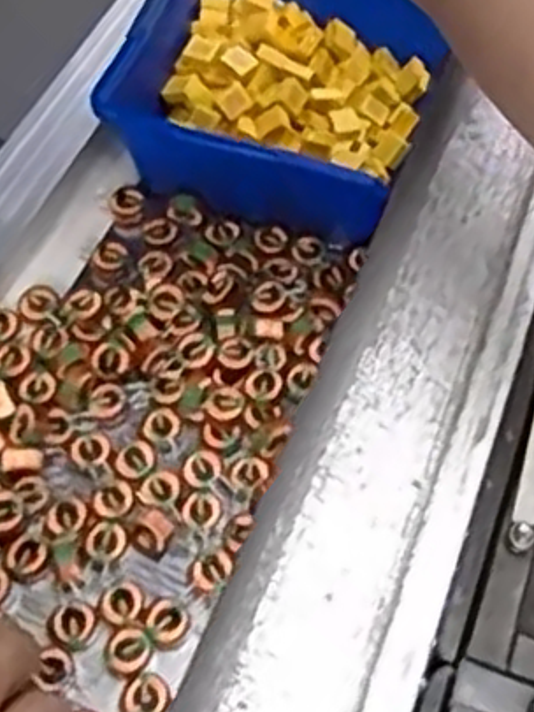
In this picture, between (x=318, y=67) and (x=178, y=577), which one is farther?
(x=318, y=67)

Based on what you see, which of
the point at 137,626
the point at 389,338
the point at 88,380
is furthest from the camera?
the point at 88,380

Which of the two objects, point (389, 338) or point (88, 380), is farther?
point (88, 380)

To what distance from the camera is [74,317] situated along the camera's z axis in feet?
1.307

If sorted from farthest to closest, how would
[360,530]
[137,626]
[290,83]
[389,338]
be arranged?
[290,83] → [137,626] → [389,338] → [360,530]

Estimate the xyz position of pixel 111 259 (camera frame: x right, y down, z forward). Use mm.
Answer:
(-62, -39, 421)

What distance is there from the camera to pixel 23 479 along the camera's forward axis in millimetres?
373

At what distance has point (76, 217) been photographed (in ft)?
1.413

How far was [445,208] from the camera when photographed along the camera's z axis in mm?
297

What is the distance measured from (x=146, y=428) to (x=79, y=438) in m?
0.024

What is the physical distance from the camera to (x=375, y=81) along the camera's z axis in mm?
445

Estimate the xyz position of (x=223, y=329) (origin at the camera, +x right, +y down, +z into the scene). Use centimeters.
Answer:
(-1.6, -1.0, 39.8)

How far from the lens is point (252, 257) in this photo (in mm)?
416

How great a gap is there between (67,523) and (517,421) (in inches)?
6.54

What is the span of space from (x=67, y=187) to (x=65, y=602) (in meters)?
0.170

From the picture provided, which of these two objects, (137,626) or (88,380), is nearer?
(137,626)

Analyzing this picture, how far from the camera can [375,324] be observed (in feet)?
0.914

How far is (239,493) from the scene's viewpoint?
37.2 centimetres

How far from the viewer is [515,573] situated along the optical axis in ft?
0.811

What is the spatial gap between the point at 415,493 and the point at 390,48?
25.6 cm

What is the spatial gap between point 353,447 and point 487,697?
6.4 centimetres

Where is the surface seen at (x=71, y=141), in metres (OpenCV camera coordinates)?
(-0.087, -0.095, 0.462)

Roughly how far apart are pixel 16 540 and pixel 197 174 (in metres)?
0.151
